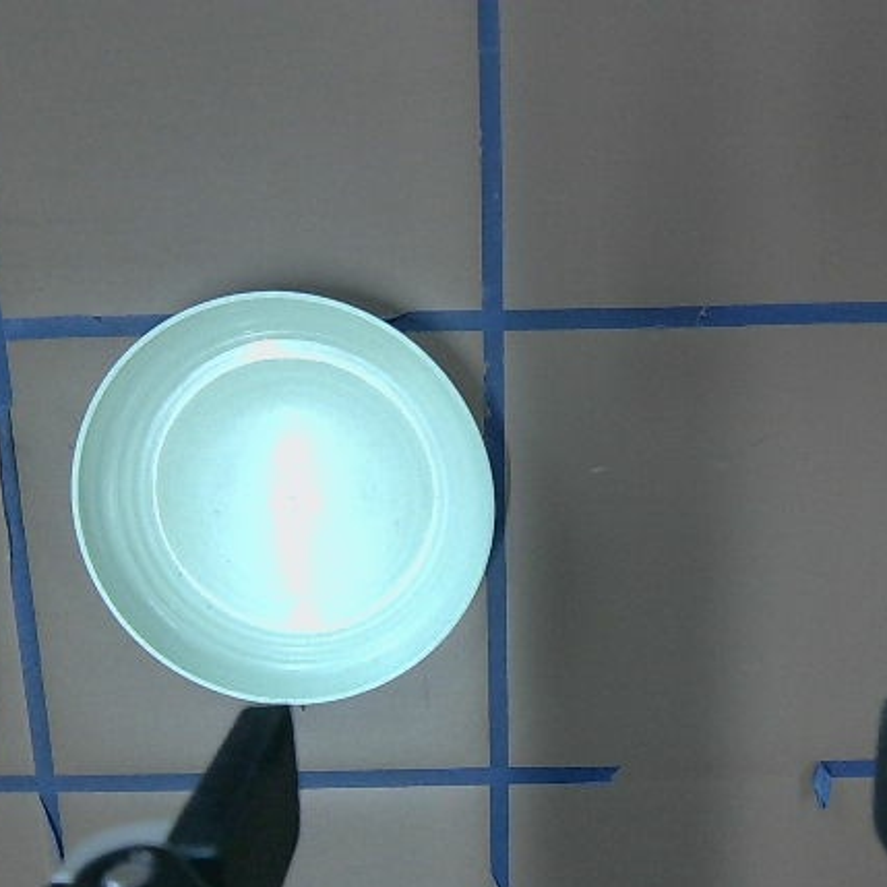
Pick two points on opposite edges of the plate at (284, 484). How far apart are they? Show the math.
Real size ~ 19.6 cm
Opposite edges: (73, 497), (493, 497)
Size in the image = 493 - 73 = 420 px
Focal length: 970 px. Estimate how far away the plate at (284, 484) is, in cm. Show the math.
Distance from the camera = focal length * real size / size in the image = 970 * 19.6 / 420 = 45.3 cm
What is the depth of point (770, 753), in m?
0.508
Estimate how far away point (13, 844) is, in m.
0.514
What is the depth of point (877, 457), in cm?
47.6
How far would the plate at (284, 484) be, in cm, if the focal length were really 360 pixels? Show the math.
Distance from the camera = focal length * real size / size in the image = 360 * 19.6 / 420 = 16.8 cm
